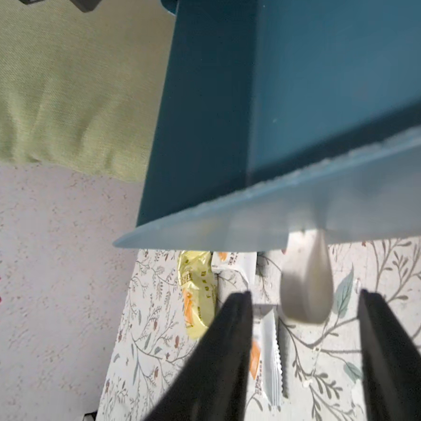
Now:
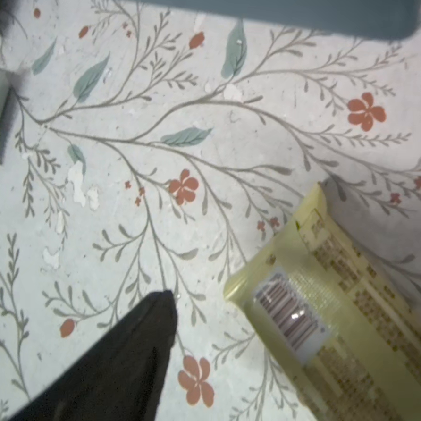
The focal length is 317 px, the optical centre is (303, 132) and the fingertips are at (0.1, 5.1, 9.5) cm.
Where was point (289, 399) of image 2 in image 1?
out of view
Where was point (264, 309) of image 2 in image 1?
out of view
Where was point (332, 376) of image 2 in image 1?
out of view
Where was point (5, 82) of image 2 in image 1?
[276, 315]
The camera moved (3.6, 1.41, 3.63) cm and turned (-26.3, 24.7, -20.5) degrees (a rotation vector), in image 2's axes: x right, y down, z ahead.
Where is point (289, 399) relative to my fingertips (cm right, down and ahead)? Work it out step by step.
In image 1: out of view, so can't triangulate
Depth by eye ≈ 11.8 cm
Right of the camera ≈ -0.5 cm
Down from the camera ≈ 9.3 cm
Offset = (right, down, depth) − fingertips = (-0.5, 9.3, 11.8) − (0.1, 5.1, 9.5) = (-0.6, 4.2, 2.3) cm
Is that point where the fingertips would close? no
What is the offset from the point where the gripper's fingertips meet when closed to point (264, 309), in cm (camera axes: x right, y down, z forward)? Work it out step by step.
In image 1: out of view, so can't triangulate
Depth by eye ≈ 10.6 cm
Right of the camera ≈ -1.3 cm
Down from the camera ≈ 5.5 cm
Offset = (right, down, depth) − fingertips = (-1.3, 5.5, 10.6) − (0.1, 5.1, 9.5) = (-1.4, 0.4, 1.1) cm
Is that point where the fingertips would close? maybe
